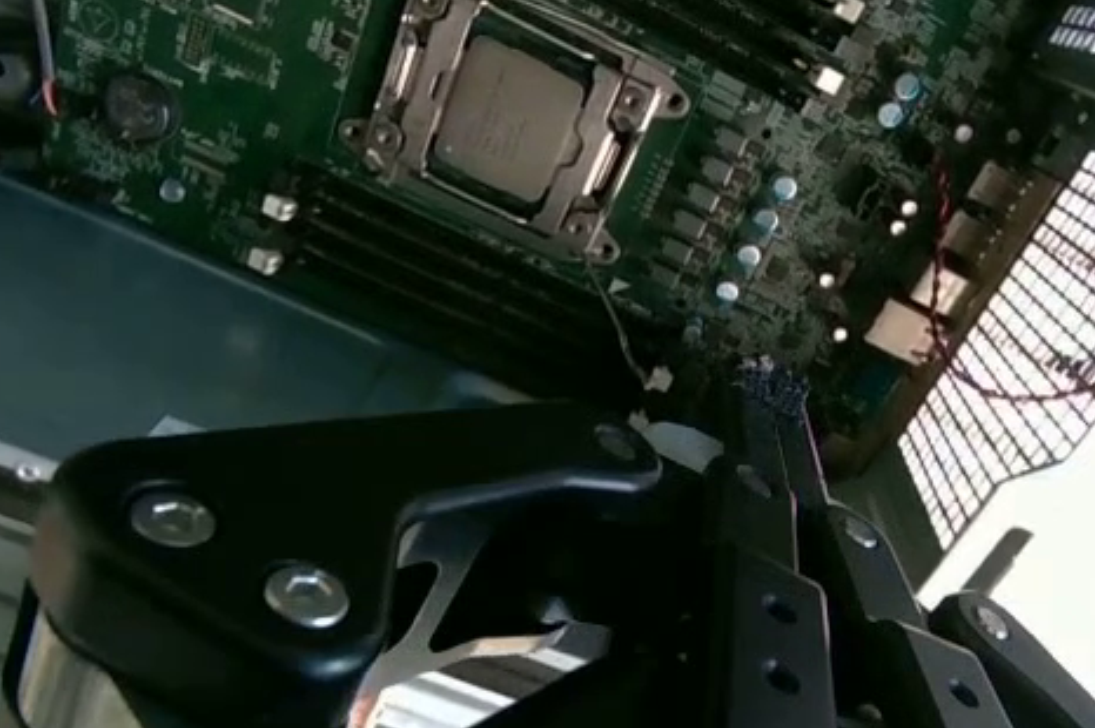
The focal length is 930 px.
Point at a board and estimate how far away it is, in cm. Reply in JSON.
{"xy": [266, 19], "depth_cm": 29.7}
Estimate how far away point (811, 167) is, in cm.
31.7
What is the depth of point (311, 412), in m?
0.292
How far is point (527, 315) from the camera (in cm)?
34.3
